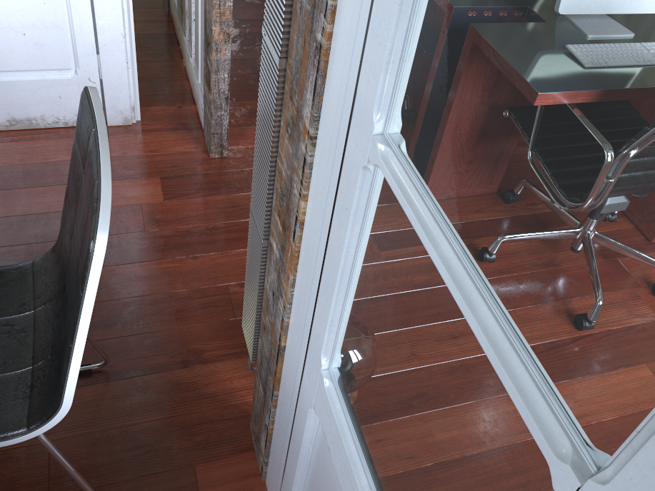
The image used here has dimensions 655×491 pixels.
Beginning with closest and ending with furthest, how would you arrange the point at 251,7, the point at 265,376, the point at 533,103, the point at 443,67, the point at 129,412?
the point at 533,103
the point at 443,67
the point at 265,376
the point at 129,412
the point at 251,7

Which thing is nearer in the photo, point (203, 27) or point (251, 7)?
point (203, 27)

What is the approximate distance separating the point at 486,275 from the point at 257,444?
1.23m

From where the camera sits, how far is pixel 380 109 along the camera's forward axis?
2.22 feet

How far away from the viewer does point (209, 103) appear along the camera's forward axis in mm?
2360

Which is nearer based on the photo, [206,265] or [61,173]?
[206,265]

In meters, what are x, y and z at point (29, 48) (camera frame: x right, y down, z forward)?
(-1.08, -0.72, 2.26)

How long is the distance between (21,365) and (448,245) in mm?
994

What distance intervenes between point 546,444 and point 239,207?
1.95 meters

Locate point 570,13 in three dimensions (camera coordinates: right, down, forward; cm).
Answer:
(16, -15, 40)

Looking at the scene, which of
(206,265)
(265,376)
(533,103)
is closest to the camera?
(533,103)

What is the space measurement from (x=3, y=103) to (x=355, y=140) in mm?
2100

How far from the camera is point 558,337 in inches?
17.9

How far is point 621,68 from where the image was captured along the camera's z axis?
363 millimetres

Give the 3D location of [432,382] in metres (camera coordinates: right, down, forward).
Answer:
(0.11, 0.14, 0.66)

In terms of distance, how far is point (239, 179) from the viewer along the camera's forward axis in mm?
2436

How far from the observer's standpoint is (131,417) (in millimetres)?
1694

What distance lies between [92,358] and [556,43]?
1672 mm

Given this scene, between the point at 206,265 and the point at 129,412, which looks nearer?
the point at 129,412

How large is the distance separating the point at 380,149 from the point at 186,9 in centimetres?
241

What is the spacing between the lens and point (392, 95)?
660 mm

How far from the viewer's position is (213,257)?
213 cm

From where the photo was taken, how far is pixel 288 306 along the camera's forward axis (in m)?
1.14
